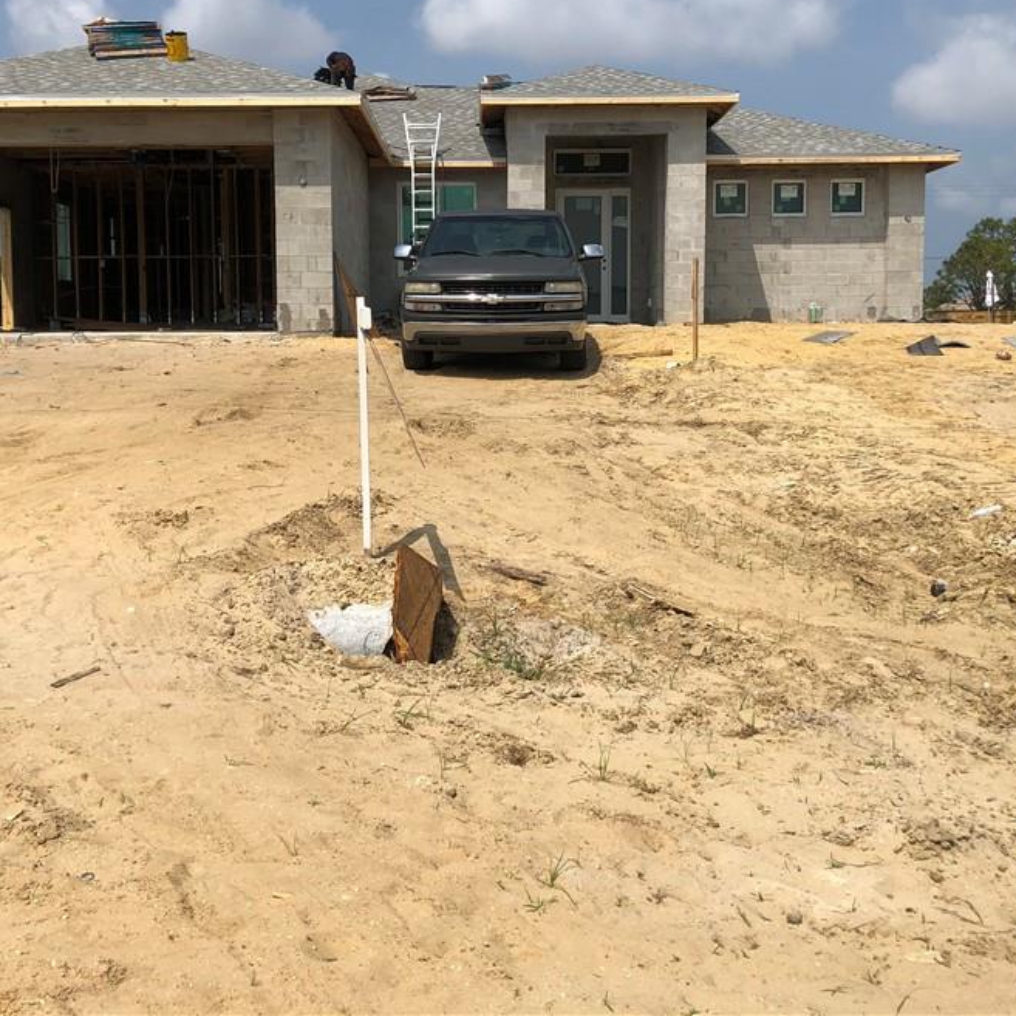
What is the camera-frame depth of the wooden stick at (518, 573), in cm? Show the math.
Edge pixels: (488, 566), (548, 581)
Physical size across the line of sight: about 28.0 cm
Apparent size = sqrt((548 - 488)^2 + (581 - 566)^2) = 62 px
Focal length: about 1280 px
Depth = focal length * physical size / apparent size = 1280 * 28.0 / 62 = 578.1 cm
